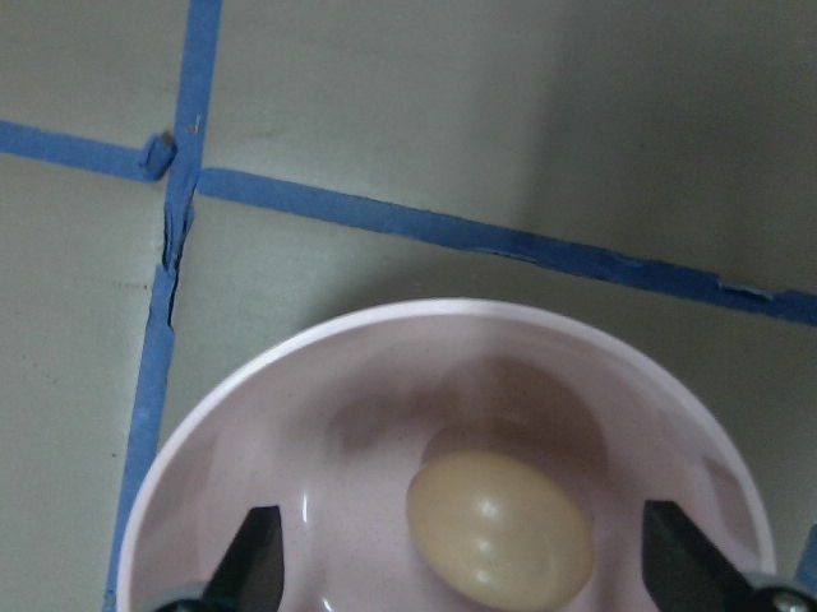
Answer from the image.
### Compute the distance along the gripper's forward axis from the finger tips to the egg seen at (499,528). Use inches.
0.3in

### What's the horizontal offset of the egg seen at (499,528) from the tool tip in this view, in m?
Right by 0.013m

